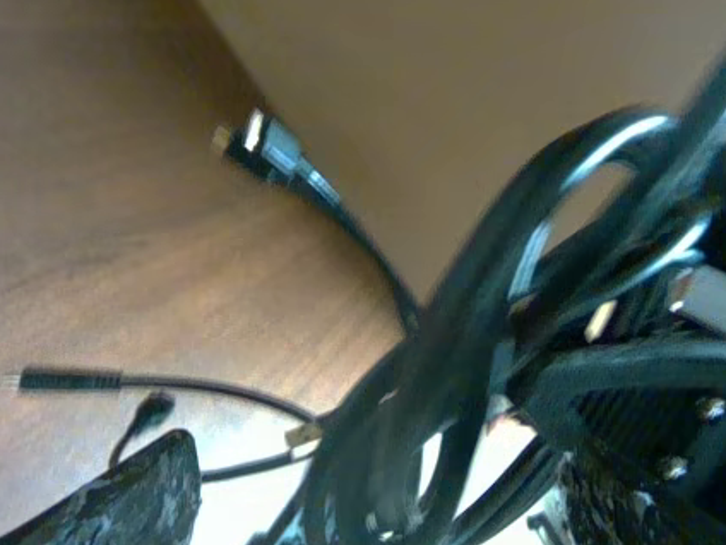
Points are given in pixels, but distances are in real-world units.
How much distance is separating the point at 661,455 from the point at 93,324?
1.661ft

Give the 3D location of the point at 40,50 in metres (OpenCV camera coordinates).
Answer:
(-0.358, -0.247, 0.632)

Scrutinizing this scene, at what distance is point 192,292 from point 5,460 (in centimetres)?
24.6

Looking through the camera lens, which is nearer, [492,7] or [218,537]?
[218,537]

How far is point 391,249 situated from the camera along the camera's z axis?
92.8cm

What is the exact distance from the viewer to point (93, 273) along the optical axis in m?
0.56

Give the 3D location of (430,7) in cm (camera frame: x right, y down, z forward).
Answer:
(9.5, -36.9, 76.6)

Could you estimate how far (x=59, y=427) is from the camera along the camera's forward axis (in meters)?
0.47

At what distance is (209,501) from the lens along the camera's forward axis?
53.9 centimetres

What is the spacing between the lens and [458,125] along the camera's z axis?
808 mm

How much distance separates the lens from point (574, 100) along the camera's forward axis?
2.385ft

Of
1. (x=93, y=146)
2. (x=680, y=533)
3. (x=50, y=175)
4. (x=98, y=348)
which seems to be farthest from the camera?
(x=93, y=146)

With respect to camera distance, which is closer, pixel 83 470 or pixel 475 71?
pixel 83 470

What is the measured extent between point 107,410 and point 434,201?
54.7cm

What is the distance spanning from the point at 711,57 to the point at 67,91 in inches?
29.58

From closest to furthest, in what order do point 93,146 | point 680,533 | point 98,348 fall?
point 680,533 → point 98,348 → point 93,146

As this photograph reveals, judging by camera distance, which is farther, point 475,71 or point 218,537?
point 475,71

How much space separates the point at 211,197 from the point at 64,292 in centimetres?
24.1

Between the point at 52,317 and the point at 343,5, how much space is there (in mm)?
588

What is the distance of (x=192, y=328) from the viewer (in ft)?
2.01

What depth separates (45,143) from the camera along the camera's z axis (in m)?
0.58

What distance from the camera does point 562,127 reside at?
0.74 m

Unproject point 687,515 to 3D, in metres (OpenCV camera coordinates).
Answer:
(0.040, 0.030, 0.066)
